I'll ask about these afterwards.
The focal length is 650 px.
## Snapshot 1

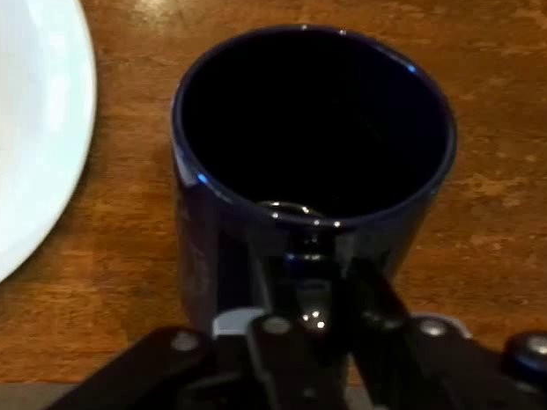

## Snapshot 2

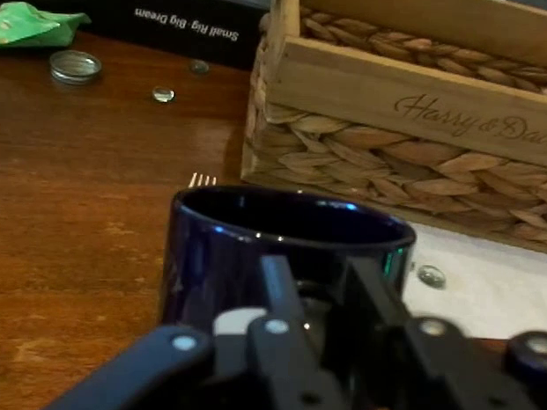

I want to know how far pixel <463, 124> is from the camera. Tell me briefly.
Approximately 0.454 m.

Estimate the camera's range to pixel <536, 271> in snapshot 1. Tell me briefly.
Roughly 0.375 m.

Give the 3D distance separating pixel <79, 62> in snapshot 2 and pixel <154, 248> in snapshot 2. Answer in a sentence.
It comes to 0.234 m.

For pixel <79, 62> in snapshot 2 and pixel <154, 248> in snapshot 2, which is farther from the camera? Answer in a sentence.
The more distant is pixel <79, 62> in snapshot 2.

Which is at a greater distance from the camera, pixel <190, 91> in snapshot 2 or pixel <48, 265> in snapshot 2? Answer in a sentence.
My answer is pixel <190, 91> in snapshot 2.

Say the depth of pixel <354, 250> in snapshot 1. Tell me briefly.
About 0.167 m.

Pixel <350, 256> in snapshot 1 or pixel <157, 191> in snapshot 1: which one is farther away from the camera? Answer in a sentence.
Pixel <157, 191> in snapshot 1 sits farther back.

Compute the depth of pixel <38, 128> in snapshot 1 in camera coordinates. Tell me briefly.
0.300 m from the camera.

